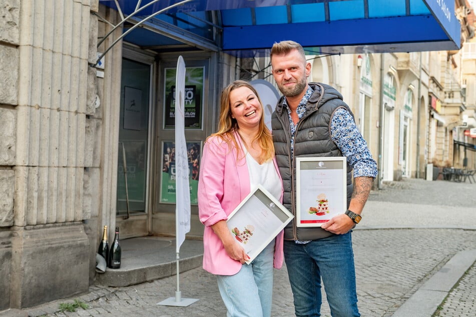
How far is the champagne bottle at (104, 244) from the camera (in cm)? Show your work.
Endpoints: (104, 225), (107, 263)
Real size ≈ 41.4 cm
Size in the image = √((107 − 104)² + (263 − 225)²) = 38 px
Focal length ≈ 580 px
Depth = focal length × real size / size in the image = 580 × 41.4 / 38 = 631.9 cm
